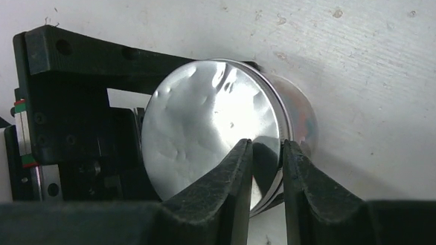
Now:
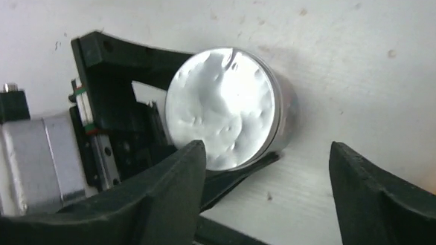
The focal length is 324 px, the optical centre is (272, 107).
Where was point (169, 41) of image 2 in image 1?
[168, 33]
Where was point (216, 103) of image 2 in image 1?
[203, 135]
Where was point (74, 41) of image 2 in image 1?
[16, 37]
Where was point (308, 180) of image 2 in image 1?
hidden
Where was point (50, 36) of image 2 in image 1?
[39, 9]
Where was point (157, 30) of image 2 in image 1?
[156, 15]
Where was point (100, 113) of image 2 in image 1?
[42, 141]
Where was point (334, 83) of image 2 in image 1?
[367, 112]
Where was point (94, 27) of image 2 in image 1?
[86, 4]
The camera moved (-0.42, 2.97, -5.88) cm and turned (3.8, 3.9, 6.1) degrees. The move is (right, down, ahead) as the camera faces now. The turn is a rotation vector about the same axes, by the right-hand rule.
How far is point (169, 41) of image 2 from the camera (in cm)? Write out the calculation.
Same point in image 1: (168, 33)
Lens distortion: small
Without the rotation = (168, 33) rotated by (-3.8, -3.9, -6.1) degrees = (138, 66)
Parallax in x = 138 - 169 = -31 px
Pixels from centre = 138 - 272 = -134 px
Depth = (focal length × move right - pixels from centre × move ahead) / parallax = (324 × (-0.42) - (-134) × (-5.88)) / (-31) = (-136.08 - 787.92) / (-31) = -924 / (-31) = 29.8 cm
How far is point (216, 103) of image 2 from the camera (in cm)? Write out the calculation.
Same point in image 1: (203, 135)
Lens distortion: small
Without the rotation = (203, 135) rotated by (-3.8, -3.9, -6.1) degrees = (184, 166)
Parallax in y = 166 - 103 = 63 px
Pixels from centre = 166 - 107 = 59 px
Depth = (focal length × move down - pixels from centre × move ahead) / parallax = (324 × 2.97 - 59 × (-5.88)) / 63 = (962.28 - (-346.92)) / 63 = 1309.2 / 63 = 20.8 cm
